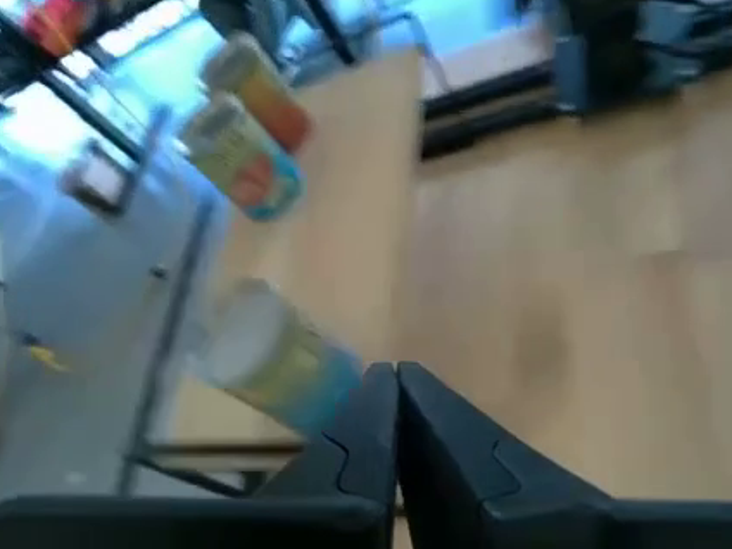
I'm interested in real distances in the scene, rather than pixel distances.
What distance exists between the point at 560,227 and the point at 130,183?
2.799m

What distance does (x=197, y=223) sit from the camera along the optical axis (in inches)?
94.19

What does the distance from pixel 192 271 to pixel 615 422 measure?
2009 mm

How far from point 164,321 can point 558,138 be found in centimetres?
185.7

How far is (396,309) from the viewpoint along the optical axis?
394 millimetres

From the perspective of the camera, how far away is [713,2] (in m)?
0.559

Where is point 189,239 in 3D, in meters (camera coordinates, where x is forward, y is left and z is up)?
(2.356, 0.757, 0.150)

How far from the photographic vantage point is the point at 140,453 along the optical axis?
1.317 ft

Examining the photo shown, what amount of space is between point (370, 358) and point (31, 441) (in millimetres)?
2291

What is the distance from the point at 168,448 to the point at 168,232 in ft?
7.346

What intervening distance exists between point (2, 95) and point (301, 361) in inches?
92.80

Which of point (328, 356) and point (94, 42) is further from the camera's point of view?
point (94, 42)

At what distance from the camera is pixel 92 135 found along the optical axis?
9.423ft

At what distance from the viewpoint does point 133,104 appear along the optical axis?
3332 millimetres

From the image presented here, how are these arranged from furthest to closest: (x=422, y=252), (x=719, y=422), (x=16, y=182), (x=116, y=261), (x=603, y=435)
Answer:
(x=16, y=182) > (x=116, y=261) > (x=422, y=252) > (x=603, y=435) > (x=719, y=422)

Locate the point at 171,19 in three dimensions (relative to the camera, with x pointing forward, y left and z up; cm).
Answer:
(365.3, 128.4, 167.8)

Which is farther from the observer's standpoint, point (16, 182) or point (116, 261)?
point (16, 182)

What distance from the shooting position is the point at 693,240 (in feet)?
1.544

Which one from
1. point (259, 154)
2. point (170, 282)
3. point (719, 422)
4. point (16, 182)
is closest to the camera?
point (719, 422)

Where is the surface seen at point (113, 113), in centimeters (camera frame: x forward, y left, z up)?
(309.6, 142.8, 90.9)

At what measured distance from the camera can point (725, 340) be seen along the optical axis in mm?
419

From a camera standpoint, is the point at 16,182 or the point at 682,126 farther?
the point at 16,182

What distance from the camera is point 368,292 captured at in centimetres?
41.0
